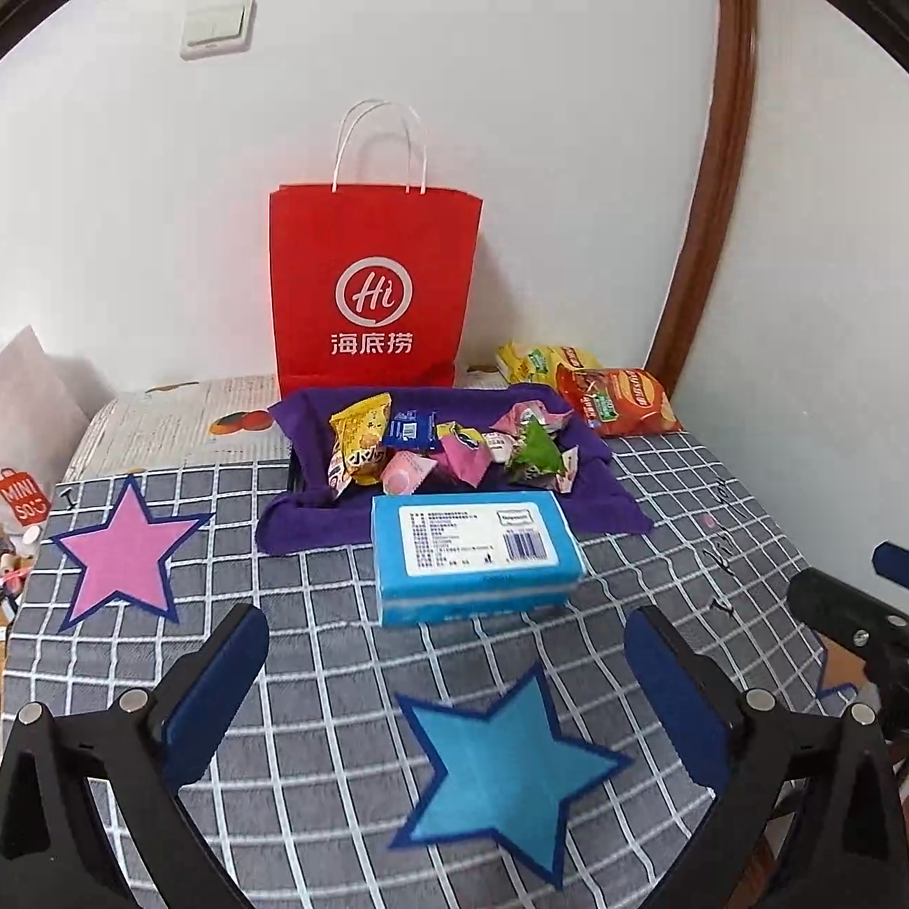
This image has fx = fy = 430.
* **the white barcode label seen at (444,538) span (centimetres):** 11.3
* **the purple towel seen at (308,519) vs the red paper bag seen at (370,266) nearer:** purple towel
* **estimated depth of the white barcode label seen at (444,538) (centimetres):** 31.5
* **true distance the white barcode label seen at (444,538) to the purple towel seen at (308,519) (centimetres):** 11.8
